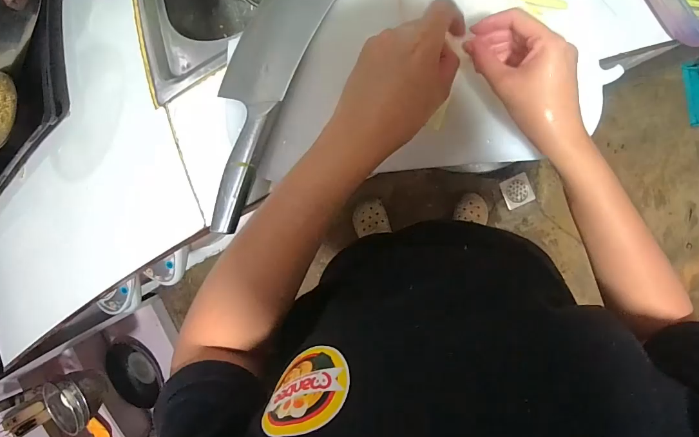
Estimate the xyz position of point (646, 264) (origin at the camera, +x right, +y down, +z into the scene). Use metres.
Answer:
(0.233, 0.034, 0.250)

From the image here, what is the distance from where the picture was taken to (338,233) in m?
1.291

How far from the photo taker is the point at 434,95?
26.8 centimetres

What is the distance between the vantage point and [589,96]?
0.328 metres

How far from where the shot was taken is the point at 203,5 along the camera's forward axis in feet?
1.764

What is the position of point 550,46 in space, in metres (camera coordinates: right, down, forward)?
(0.136, -0.126, 0.238)

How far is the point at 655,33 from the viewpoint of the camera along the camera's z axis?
31.6cm

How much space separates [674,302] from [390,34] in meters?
0.309

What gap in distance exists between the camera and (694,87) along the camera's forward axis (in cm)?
104.4

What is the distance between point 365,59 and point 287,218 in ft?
0.408

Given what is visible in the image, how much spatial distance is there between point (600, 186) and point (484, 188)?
1.009 metres

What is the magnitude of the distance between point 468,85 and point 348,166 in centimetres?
16.0

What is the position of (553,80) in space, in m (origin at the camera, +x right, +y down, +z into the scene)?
(0.141, -0.103, 0.247)

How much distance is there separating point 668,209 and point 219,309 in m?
1.526

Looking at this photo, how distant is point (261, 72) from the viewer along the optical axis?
1.191 ft

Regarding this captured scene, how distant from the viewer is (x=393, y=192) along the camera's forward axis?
4.218 ft

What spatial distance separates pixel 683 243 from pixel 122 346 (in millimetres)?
2244

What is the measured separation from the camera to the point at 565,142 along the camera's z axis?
0.842ft
